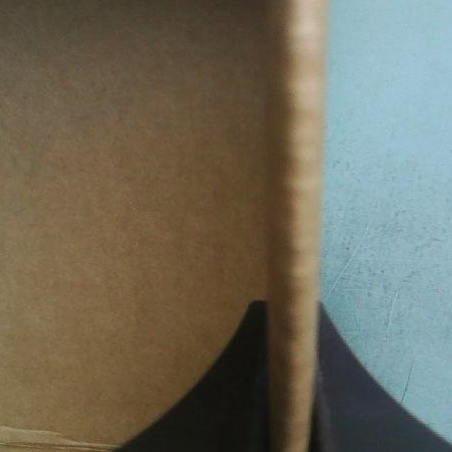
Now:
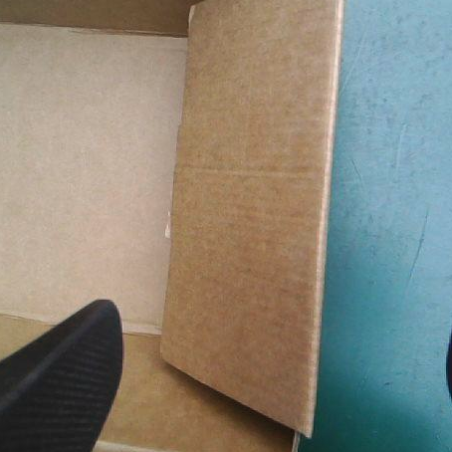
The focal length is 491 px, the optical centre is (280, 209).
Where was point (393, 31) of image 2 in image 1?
[392, 221]
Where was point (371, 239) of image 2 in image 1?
hidden
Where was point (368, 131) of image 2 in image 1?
[368, 294]
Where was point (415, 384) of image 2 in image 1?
out of view
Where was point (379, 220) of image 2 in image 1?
[373, 367]
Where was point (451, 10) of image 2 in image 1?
[435, 211]
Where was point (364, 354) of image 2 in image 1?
out of view
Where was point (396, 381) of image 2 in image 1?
out of view
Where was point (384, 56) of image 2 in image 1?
[384, 238]
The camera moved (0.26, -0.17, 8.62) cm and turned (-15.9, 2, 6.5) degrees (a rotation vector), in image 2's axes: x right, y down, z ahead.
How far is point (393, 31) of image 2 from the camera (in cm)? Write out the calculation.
Match in image 1: (392, 221)
Lens distortion: small
Without the rotation = (392, 221) rotated by (15.9, -2, -6.5) degrees = (370, 70)
Parallax in y = 70 - 31 = 39 px
Pixels from centre = 70 - 209 = -139 px
Depth = (focal length * move down - pixels from centre * move ahead) / parallax = (491 * (-0.17) - (-139) * 8.62) / 39 = (-83.47 - (-1198.18)) / 39 = 1114.71 / 39 = 28.6 cm
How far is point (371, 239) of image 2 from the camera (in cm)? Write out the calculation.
Match in image 1: hidden, so can't triangulate
Estimated depth ~ 28.0 cm
